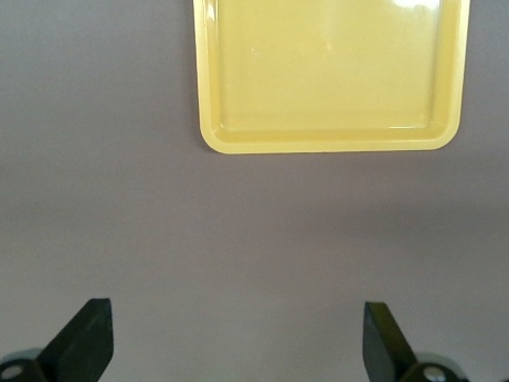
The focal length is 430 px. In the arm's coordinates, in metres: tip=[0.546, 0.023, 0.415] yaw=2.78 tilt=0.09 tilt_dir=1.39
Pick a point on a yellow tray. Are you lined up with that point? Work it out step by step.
Yellow tray: pixel (331, 30)
Where the gripper would land: (253, 135)
Error right in the picture: about 0.103 m
Error up in the picture: about 0.133 m
Picture right, in the arm's axes = (cos(yaw), sin(yaw)) = (cos(2.78), sin(2.78)) = (-0.935, 0.354)
Picture up, in the arm's axes = (-sin(yaw), cos(yaw)) = (-0.354, -0.935)
Move = error right * picture right + error up * picture up = 0.103 * (-0.935, 0.354) + 0.133 * (-0.354, -0.935) = (-0.143, -0.088) m
Goal = tip + move = (0.546, 0.023) + (-0.143, -0.088) = (0.403, -0.065) m
Distance to move = sqrt((-0.143)^2 + (-0.088)^2) = 0.168 m
Lined up (within 0.02 m)? 0.168 >= 0.02, so no
